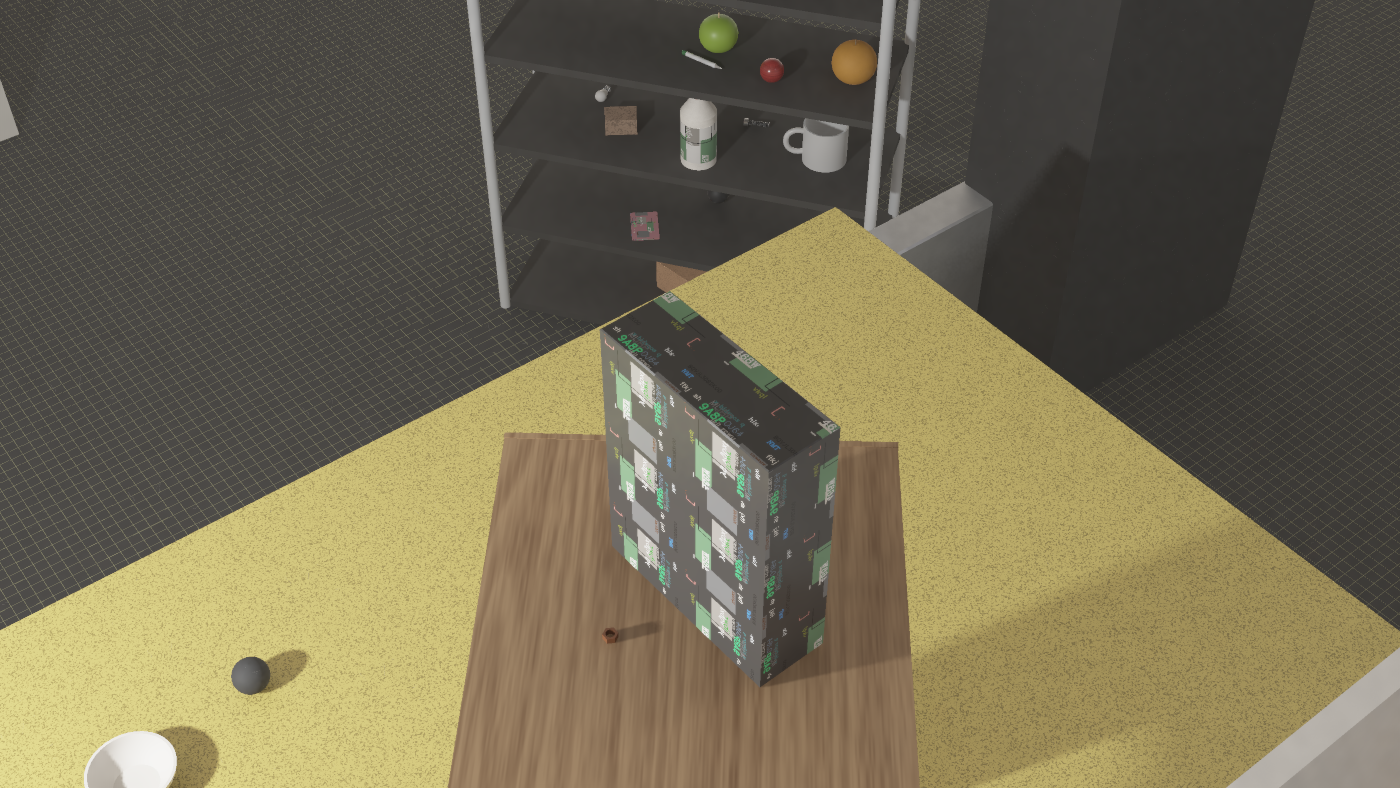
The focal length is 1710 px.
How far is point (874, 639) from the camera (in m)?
1.169
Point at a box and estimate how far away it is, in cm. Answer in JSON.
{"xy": [719, 484], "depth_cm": 104.7}
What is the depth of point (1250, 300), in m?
3.517
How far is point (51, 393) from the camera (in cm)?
332.6
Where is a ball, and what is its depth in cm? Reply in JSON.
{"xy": [250, 675], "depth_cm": 177.2}
